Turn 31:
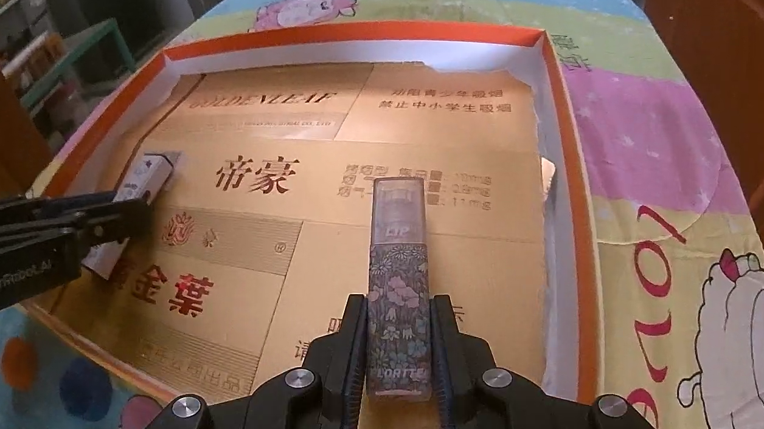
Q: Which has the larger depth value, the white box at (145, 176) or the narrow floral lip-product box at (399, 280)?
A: the white box
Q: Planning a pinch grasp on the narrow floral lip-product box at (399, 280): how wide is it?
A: 2.0 cm
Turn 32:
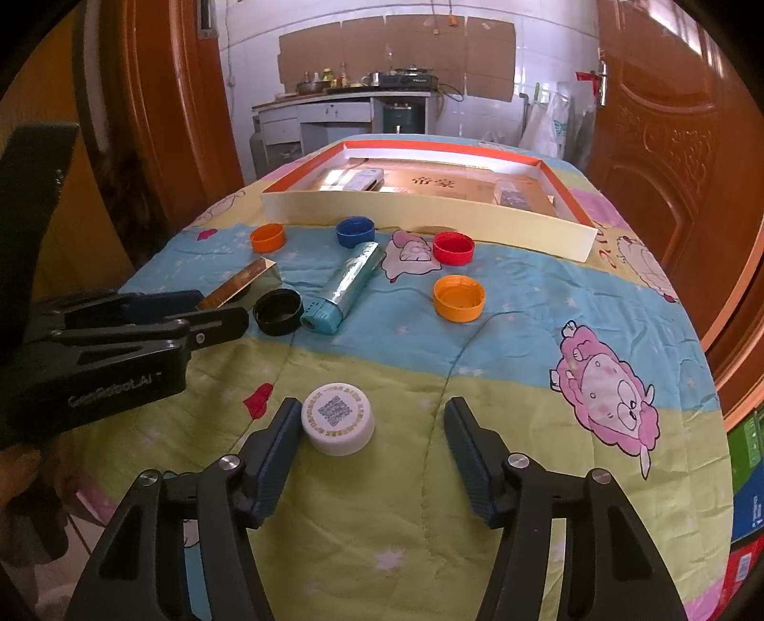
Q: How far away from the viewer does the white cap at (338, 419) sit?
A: 11.3 cm
